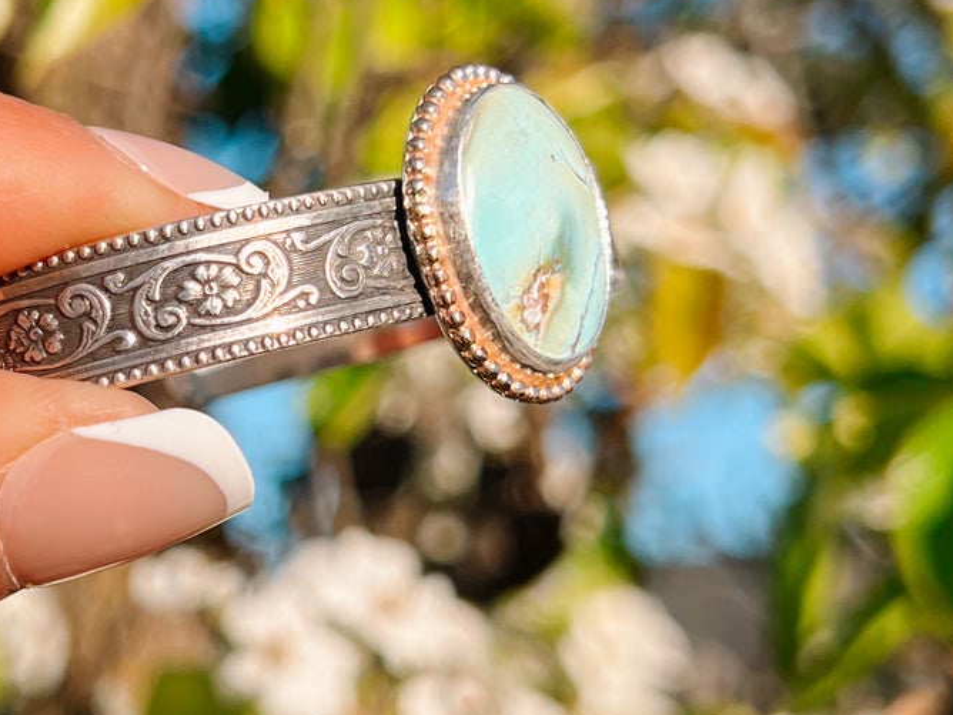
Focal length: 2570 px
Input: Give the depth of the point at (x=287, y=685) relative to the camera.
Output: 269 millimetres from the camera.
Input: What's the distance to the bezel setting from the camera position?
Output: It's roughly 175 millimetres from the lens.
Input: What's the camera's distance to the silver cuff bracelet?
Output: It's roughly 172 millimetres from the lens.
Input: What's the distance to the turquoise stone from the camera position?
Output: Roughly 182 millimetres from the viewpoint.
